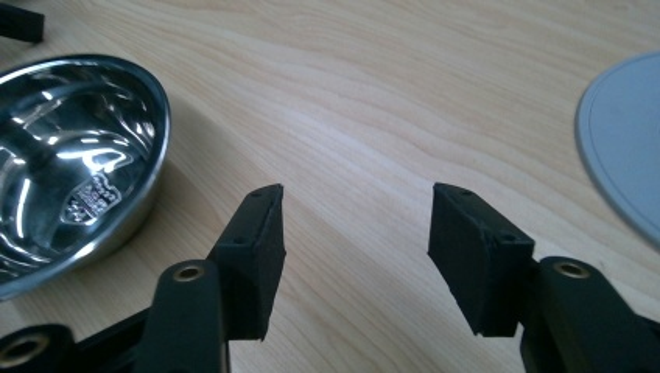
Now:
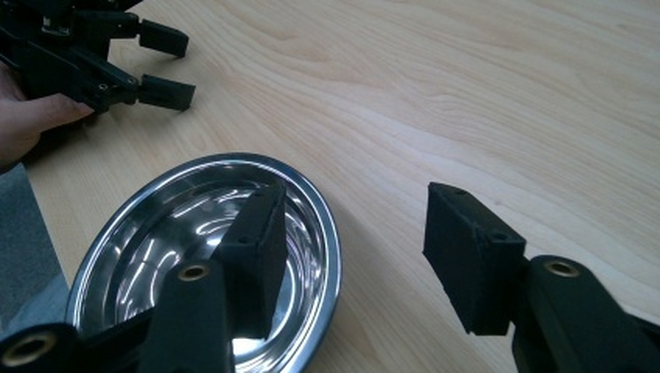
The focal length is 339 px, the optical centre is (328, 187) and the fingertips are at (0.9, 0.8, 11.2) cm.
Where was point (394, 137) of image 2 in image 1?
[254, 52]
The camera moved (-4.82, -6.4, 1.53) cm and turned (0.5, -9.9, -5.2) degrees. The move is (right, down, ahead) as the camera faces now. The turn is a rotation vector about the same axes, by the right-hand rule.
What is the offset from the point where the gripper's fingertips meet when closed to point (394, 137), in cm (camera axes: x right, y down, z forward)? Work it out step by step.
Same point in image 1: (254, 52)
Lens distortion: small
Corrected for the turn = (254, 52) rotated by (-0.5, 9.9, 5.2) degrees = (326, 55)
Disparity in y = 55 − 137 = -82 px
Pixels from centre = 55 − 187 = -132 px
Depth = (focal length × move down − pixels from centre × move ahead) ÷ disparity = (339 × (-6.4) − (-132) × 1.53) ÷ (-82) = (-2169.6 − (-201.96)) ÷ (-82) = -1967.64 ÷ (-82) = 24.0 cm
Right of the camera = (x − centre x) × depth ÷ focal length = (394 − 328) × 24.0 ÷ 339 = 4.7 cm
Down from the camera = (y − centre y) × depth ÷ focal length = (137 − 187) × 24.0 ÷ 339 = -3.5 cm
Offset = (right, down, depth) − fingertips = (4.7, -3.5, 24.0) − (0.9, 0.8, 11.2) = (3.8, -4.3, 12.8) cm
Would the fingertips close on that exact spot? no
